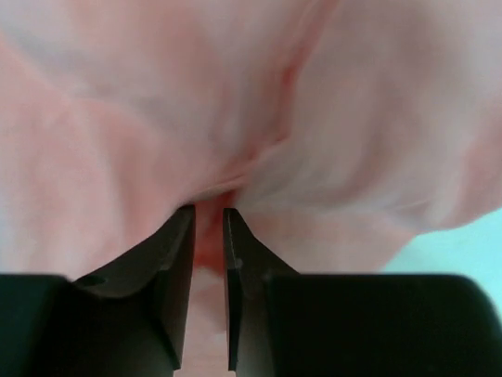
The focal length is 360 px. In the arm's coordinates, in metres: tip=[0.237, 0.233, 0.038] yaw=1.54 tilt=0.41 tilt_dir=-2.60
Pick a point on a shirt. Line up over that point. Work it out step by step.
Shirt: at (158, 87)
Spot straight below the gripper: (214, 202)
Error right in the image ≈ -0.025 m
Error up in the image ≈ 0.047 m
Image right, in the arm's axes = (cos(yaw), sin(yaw)) = (cos(1.54), sin(1.54)) = (0.031, 1.000)
Image up, in the arm's axes = (-sin(yaw), cos(yaw)) = (-1.000, 0.031)
Move = error right * image right + error up * image up = -0.025 * (0.031, 1.000) + 0.047 * (-1.000, 0.031) = (-0.048, -0.024) m
Goal = tip + move = (0.237, 0.233) + (-0.048, -0.024) = (0.189, 0.209) m
Length of the move = sqrt((-0.048)^2 + (-0.024)^2) = 0.054 m
Lined up before the move (within 0.02 m)? 0.054 >= 0.02, so no
